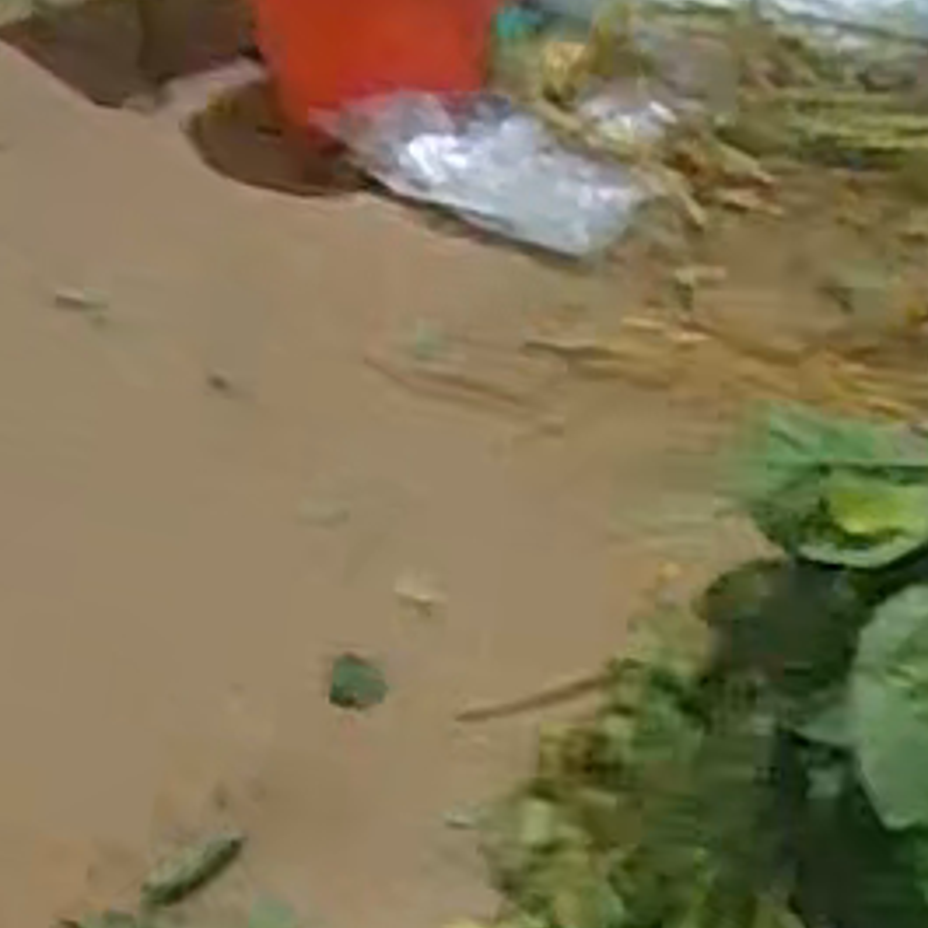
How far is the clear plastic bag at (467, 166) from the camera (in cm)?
173.4
